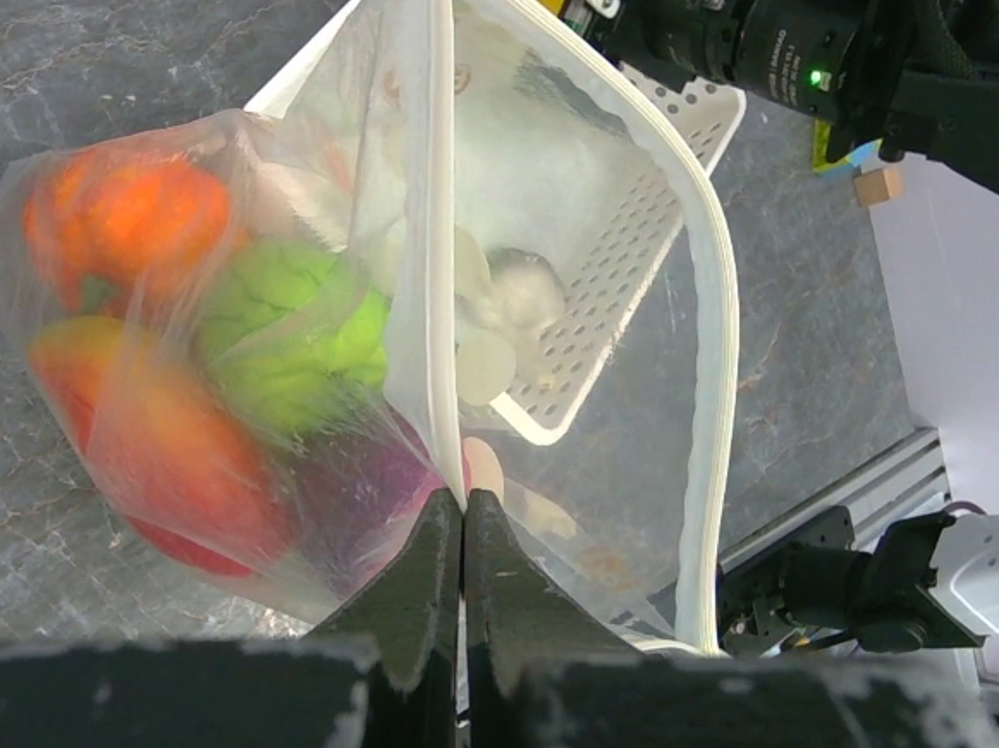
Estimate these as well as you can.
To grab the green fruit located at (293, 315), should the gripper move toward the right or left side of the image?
Left.
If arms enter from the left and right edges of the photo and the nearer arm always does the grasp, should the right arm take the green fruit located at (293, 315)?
No.
